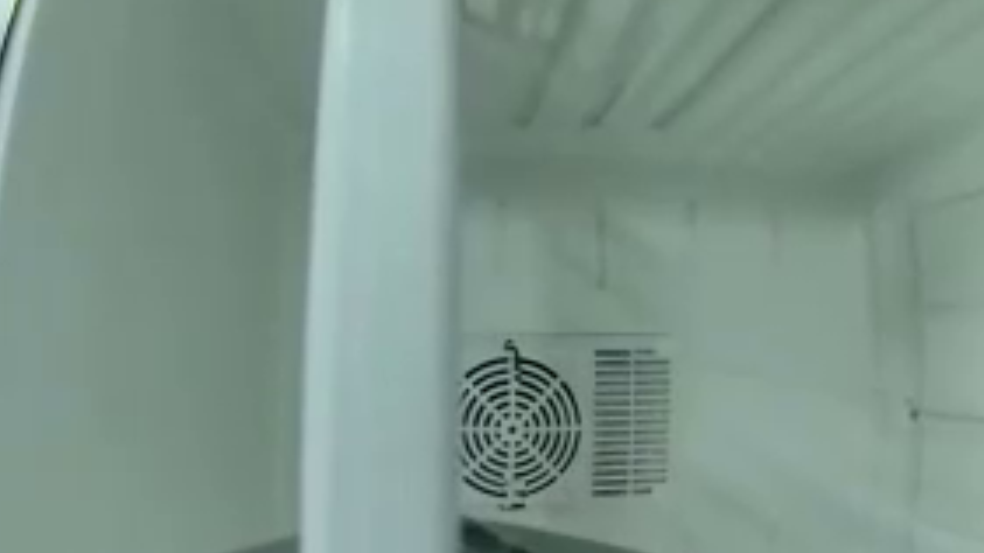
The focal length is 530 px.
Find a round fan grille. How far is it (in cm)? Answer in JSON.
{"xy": [516, 404], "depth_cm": 30.0}
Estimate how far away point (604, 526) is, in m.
0.291
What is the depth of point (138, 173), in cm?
16.8
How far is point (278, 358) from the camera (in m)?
0.282
